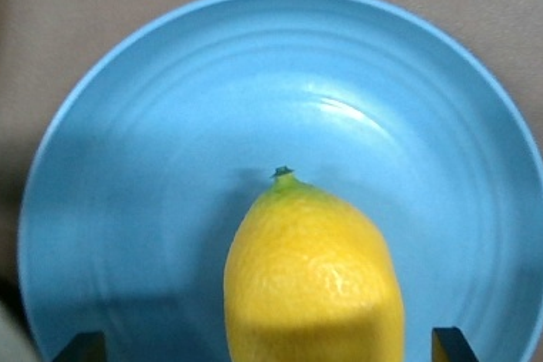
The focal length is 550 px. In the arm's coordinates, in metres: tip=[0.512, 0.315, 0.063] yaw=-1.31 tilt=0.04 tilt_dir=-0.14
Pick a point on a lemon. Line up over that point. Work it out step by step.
Lemon: at (314, 311)
Where the gripper would land: (271, 329)
Offset right in the picture ≈ 0.014 m
Offset up in the picture ≈ 0.006 m
Picture right, in the arm's axes = (cos(yaw), sin(yaw)) = (cos(-1.31), sin(-1.31)) = (0.258, -0.966)
Picture up, in the arm's axes = (-sin(yaw), cos(yaw)) = (0.966, 0.258)
Move = offset right × picture right + offset up × picture up = 0.014 × (0.258, -0.966) + 0.006 × (0.966, 0.258) = (0.009, -0.012) m
New position = tip + move = (0.512, 0.315) + (0.009, -0.012) = (0.521, 0.303) m
Length of the move = √(0.009² + (-0.012)²) = 0.015 m
Lined up already (within 0.02 m)? 0.015 < 0.02, so yes
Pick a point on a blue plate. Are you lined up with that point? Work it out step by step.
Blue plate: at (334, 84)
Where the gripper would land: (271, 329)
Offset right in the picture ≈ 0.024 m
Offset up in the picture ≈ 0.074 m
Picture right, in the arm's axes = (cos(yaw), sin(yaw)) = (cos(-1.31), sin(-1.31)) = (0.258, -0.966)
Picture up, in the arm's axes = (-sin(yaw), cos(yaw)) = (0.966, 0.258)
Move = offset right × picture right + offset up × picture up = 0.024 × (0.258, -0.966) + 0.074 × (0.966, 0.258) = (0.078, -0.004) m
New position = tip + move = (0.512, 0.315) + (0.078, -0.004) = (0.590, 0.311) m
Length of the move = √(0.078² + (-0.004)²) = 0.078 m
Lined up (within 0.02 m)? 0.078 ≥ 0.02, so no
